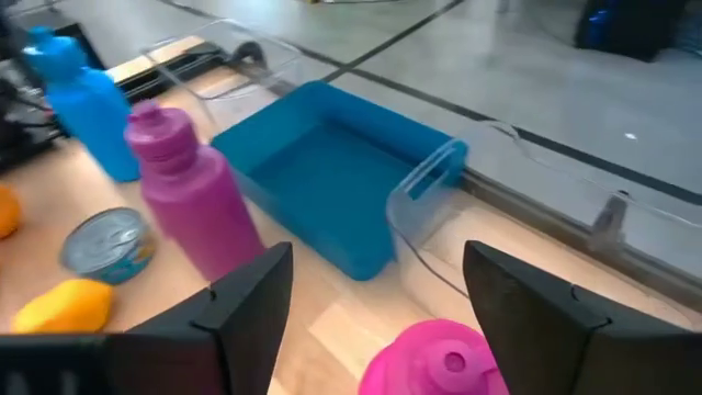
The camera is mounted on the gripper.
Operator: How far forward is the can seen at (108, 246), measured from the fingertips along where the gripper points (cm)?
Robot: 23.9 centimetres.
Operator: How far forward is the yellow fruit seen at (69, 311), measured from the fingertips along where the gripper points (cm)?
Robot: 16.1 centimetres.
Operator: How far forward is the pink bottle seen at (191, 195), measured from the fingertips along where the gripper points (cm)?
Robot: 16.4 centimetres.
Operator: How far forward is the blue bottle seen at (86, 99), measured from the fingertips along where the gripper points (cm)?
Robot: 31.8 centimetres.
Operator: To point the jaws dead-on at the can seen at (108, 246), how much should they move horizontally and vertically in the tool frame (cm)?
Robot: 27.0 centimetres to the left and 12.9 centimetres down.
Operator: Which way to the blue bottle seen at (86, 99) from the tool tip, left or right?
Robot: Left.
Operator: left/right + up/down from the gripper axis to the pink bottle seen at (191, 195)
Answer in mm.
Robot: 135 millimetres to the left and 43 millimetres down.
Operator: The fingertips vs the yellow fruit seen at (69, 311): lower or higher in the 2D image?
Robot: Higher.
